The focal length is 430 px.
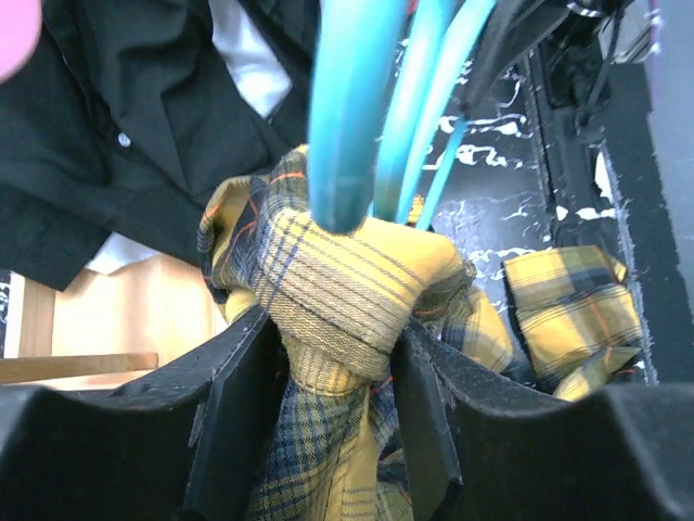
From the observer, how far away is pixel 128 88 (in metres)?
0.380

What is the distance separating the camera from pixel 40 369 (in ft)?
0.983

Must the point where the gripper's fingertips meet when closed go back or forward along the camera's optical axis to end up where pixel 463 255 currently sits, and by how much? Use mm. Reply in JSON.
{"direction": "forward", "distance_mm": 305}

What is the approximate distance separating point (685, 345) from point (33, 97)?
2.183 ft

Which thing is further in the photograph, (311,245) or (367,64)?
(311,245)

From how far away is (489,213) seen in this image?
1.557 feet

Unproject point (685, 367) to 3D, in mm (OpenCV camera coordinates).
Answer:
(356, 107, 431)

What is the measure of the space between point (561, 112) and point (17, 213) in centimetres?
60.1

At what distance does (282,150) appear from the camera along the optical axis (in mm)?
462

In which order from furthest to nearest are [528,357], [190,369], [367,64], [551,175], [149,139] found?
[551,175], [528,357], [149,139], [190,369], [367,64]

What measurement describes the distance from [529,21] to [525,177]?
0.311 meters

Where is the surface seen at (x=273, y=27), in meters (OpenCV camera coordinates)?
(-0.061, -0.219, 0.393)

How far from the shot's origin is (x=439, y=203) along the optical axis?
0.480 meters

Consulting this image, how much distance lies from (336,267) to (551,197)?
0.457 metres

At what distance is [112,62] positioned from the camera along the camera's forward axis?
0.368m

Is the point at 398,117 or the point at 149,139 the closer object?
the point at 398,117

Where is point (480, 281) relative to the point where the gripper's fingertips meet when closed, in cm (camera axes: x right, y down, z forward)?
(15.5, 0.1, 31.1)

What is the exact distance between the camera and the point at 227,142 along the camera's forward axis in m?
0.432

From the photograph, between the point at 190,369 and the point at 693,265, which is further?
the point at 693,265

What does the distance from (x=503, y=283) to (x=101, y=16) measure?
1.504 ft

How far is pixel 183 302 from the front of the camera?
473 millimetres

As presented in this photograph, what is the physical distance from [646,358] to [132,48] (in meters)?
0.576

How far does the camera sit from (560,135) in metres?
0.487

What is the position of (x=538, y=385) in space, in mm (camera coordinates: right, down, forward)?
(205, 126, 435)

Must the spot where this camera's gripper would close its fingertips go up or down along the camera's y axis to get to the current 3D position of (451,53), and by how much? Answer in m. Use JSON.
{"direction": "up", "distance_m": 0.090}

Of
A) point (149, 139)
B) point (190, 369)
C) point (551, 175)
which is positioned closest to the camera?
point (190, 369)

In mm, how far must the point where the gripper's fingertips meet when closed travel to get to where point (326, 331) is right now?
55
